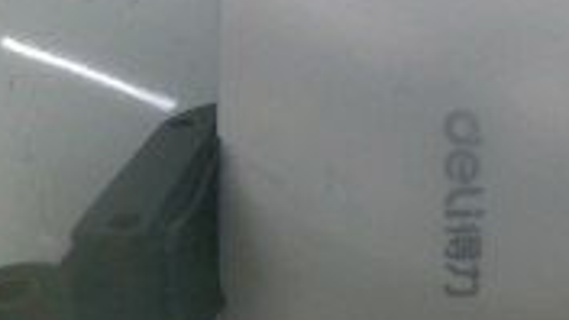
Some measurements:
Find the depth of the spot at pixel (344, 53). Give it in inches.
3.3 inches
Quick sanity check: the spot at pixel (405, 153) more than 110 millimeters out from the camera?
no
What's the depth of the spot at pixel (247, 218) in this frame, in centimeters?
8.7 centimeters
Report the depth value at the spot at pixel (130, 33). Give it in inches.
5.2 inches
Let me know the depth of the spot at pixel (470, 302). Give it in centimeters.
8.3 centimeters
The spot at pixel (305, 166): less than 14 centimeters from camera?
yes
